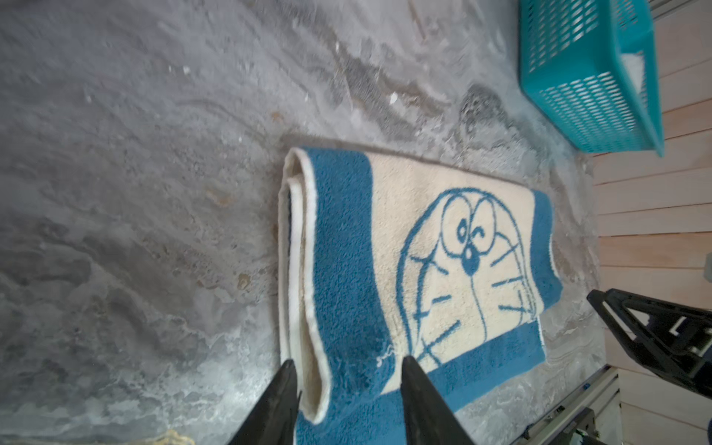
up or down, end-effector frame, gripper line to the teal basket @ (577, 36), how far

148 millimeters up

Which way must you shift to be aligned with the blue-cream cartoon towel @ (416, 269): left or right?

right

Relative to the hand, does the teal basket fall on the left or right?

right

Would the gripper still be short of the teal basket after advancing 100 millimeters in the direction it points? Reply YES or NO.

YES

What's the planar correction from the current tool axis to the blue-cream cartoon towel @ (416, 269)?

54 millimeters right, then 24 millimeters down

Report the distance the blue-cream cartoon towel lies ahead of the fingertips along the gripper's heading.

96 millimeters

